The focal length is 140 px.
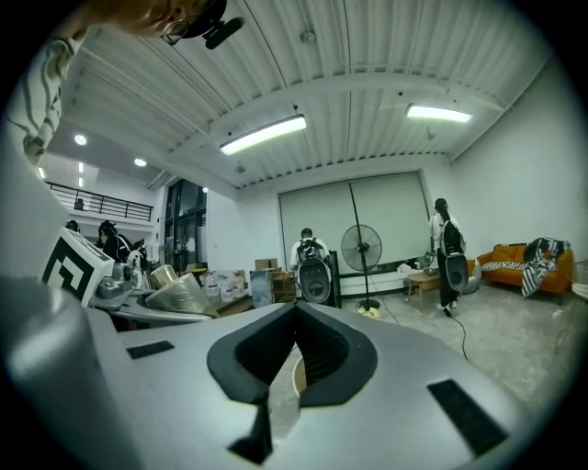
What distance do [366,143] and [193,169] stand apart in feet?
10.152

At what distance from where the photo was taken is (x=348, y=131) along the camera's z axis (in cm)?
181.2

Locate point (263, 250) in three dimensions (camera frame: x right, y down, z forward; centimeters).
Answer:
(-72.5, 34.3, 307.4)

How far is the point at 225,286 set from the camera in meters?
2.489

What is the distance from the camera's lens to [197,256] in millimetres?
4027

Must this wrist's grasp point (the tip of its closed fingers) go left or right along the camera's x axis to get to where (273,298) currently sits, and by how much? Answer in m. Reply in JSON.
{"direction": "left", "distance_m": 0.385}

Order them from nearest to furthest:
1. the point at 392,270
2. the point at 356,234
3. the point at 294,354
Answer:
the point at 294,354 < the point at 356,234 < the point at 392,270

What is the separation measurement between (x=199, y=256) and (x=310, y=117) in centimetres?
471.1

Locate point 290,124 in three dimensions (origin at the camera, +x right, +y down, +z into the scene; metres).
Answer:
(-0.052, -1.210, 1.295)

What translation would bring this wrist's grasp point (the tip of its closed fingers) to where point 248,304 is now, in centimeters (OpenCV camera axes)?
(-90.8, 130.0, 237.7)

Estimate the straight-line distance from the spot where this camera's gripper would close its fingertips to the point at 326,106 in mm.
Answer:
2129

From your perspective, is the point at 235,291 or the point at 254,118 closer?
the point at 254,118

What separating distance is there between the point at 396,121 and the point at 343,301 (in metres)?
3.189

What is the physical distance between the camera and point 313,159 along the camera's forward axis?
8.275 feet

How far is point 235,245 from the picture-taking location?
3.281 m

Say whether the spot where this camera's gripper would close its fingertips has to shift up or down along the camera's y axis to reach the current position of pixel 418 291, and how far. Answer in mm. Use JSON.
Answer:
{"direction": "down", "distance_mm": 1009}

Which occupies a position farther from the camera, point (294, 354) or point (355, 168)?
point (355, 168)

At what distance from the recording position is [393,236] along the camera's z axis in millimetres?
2538

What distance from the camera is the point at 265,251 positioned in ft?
10.023

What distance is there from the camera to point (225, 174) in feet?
8.566

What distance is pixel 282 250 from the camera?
3045 millimetres

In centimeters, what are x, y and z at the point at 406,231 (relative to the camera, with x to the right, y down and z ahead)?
(230.9, -6.5, 246.6)

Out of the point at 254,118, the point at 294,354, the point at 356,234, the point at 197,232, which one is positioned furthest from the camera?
the point at 197,232

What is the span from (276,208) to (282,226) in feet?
1.391

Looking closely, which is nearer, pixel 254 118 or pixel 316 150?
pixel 254 118

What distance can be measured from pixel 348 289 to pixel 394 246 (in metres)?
1.297

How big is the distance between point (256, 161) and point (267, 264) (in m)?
2.084
